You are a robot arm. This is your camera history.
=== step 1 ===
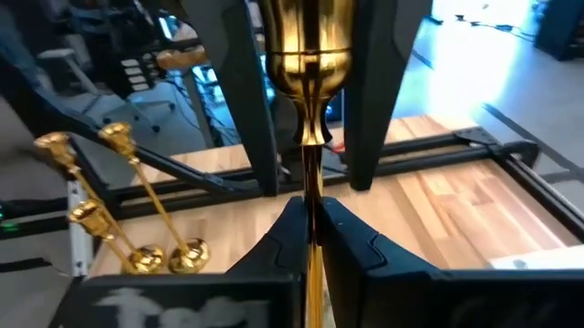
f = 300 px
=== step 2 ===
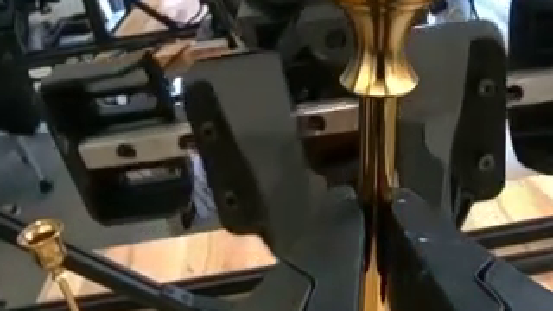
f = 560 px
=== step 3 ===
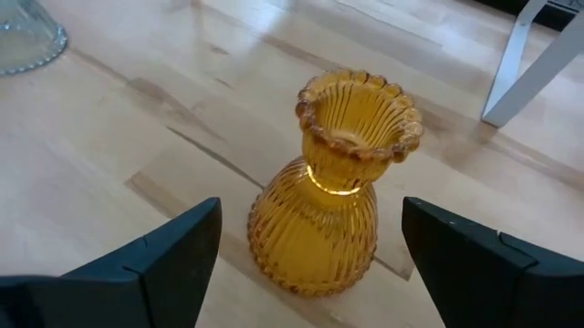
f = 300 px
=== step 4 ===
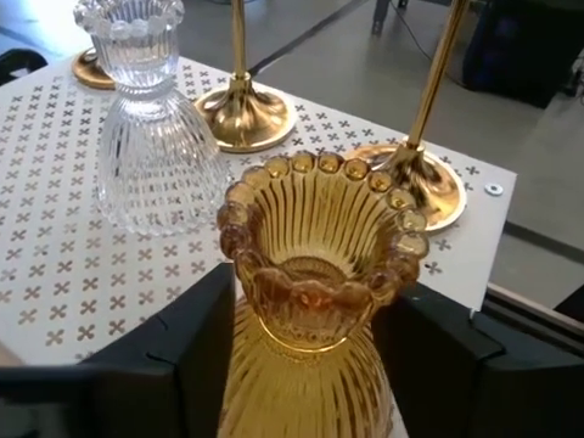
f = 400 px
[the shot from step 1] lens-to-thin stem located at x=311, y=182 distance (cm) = 10.0
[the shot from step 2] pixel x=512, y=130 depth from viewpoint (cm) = 18.2
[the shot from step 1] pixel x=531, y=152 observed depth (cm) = 51.8
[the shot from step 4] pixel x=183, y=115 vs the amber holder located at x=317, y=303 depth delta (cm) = 10.4
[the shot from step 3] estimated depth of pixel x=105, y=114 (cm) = 19.4
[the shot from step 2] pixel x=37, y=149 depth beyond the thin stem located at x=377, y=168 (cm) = 284.2
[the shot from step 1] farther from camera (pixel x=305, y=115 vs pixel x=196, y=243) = pixel x=196, y=243
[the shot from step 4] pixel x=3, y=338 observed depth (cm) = 14.3
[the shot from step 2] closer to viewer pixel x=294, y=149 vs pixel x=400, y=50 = pixel x=400, y=50
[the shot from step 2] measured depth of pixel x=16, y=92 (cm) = 178.5
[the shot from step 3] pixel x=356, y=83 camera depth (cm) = 9.9
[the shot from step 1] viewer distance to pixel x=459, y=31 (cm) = 347.7
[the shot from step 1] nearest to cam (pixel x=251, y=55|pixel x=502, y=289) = pixel x=502, y=289
